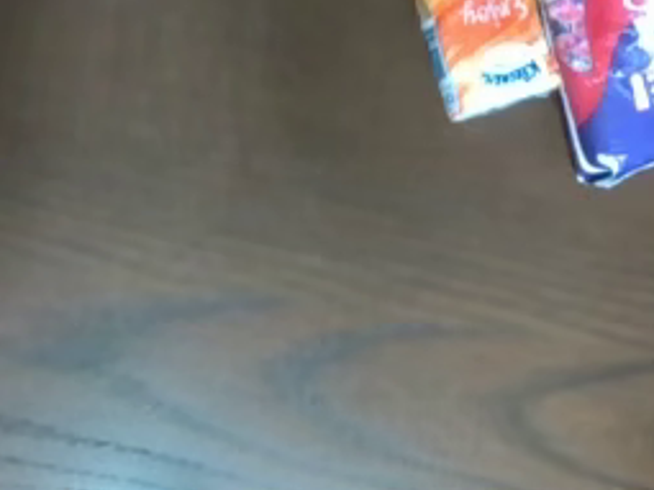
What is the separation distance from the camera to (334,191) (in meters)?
0.41

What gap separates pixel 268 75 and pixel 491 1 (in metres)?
0.11

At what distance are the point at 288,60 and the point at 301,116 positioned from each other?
0.090 ft

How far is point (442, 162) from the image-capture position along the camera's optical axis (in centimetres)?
41.7

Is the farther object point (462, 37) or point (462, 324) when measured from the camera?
point (462, 324)

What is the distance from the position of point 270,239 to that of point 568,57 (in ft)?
0.54

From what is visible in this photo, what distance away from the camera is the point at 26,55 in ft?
1.33

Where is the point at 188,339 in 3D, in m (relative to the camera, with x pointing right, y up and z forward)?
(-0.062, -0.045, 0.405)

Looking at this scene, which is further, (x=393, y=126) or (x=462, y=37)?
(x=393, y=126)

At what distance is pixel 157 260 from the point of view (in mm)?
406

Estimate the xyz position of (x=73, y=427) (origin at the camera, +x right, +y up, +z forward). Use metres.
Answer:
(-0.112, -0.083, 0.400)

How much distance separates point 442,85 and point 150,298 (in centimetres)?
16.9

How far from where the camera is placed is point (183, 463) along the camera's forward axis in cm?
40.3

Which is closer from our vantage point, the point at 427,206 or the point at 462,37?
the point at 462,37

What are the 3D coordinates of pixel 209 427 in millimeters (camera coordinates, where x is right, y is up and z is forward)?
(-53, -86, 404)

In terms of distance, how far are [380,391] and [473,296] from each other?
0.216 ft

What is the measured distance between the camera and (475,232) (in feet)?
1.37

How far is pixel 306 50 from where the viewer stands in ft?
1.36

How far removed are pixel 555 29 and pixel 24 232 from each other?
256 millimetres

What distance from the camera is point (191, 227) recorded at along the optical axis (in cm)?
40.8

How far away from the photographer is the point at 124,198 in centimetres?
40.6
